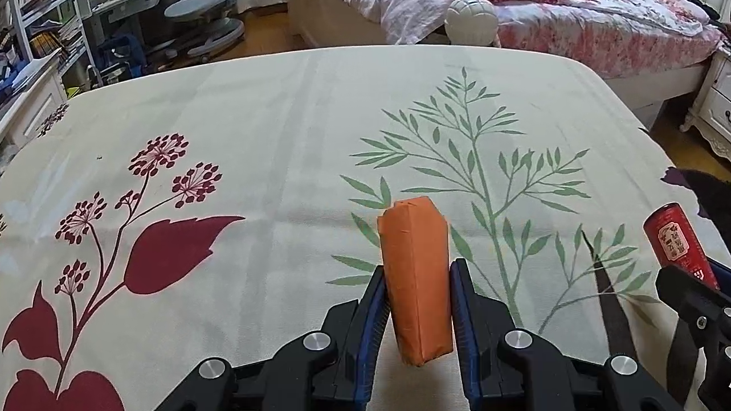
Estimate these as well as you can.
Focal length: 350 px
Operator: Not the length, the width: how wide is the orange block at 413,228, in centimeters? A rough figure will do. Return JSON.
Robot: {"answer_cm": 2}
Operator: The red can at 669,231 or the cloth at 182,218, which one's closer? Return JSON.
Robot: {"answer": "red can"}
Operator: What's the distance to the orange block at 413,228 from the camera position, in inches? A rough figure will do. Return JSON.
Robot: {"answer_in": 4}
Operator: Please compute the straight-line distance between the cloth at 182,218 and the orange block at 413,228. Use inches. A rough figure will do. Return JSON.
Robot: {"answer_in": 6}
